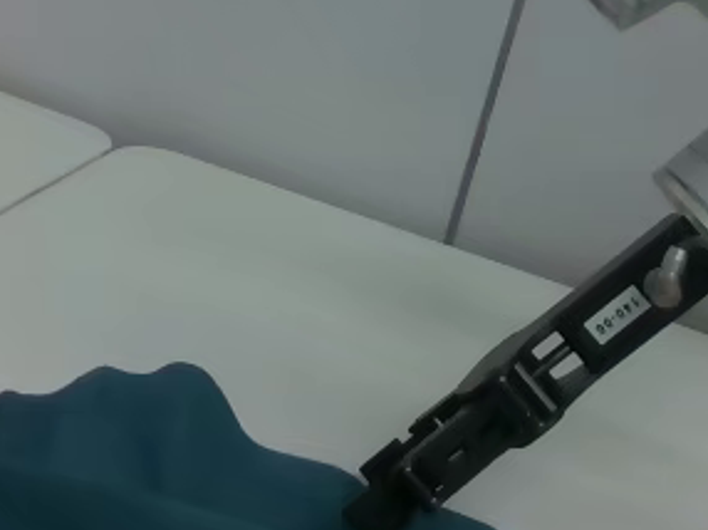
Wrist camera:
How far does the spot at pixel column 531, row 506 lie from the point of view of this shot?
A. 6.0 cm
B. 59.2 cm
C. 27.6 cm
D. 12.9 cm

B.

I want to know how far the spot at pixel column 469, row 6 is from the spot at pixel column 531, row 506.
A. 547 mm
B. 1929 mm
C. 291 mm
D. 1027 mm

C.

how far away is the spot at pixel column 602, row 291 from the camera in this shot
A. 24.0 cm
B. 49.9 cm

B.

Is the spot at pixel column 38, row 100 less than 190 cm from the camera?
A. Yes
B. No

A.

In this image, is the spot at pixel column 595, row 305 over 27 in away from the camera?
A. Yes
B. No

B.

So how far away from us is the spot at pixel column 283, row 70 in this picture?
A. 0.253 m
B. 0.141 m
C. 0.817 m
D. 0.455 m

C.

